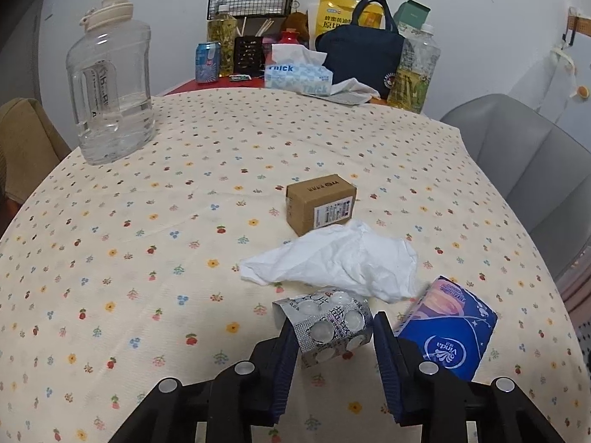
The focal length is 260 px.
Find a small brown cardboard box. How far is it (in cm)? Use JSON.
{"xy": [322, 201], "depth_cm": 17.6}
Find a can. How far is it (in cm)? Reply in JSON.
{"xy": [208, 51], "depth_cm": 42.9}
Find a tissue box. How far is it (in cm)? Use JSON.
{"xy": [451, 326], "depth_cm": 13.7}
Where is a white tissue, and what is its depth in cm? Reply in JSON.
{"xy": [347, 256], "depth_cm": 16.3}
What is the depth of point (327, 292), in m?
0.13
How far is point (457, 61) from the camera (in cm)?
73.0
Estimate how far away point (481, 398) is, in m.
0.06
